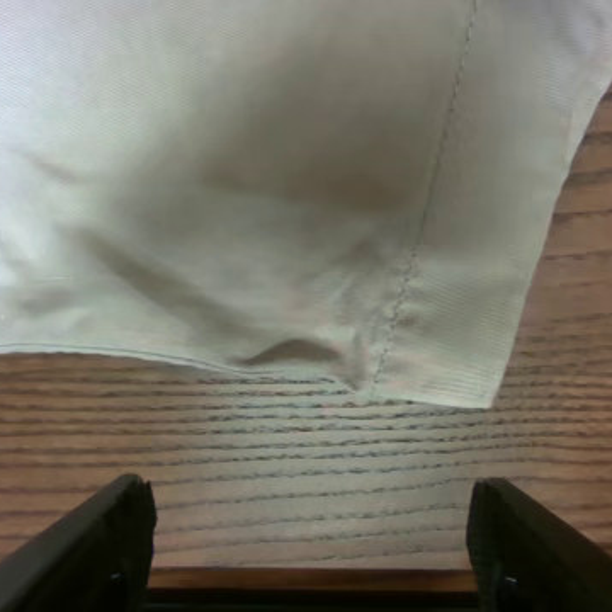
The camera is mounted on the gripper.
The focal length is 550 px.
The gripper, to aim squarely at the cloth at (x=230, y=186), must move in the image up.
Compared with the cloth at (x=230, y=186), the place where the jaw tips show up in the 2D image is lower.
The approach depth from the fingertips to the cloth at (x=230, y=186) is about 5.9cm.
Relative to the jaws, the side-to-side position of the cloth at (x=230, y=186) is 1.9cm to the left.
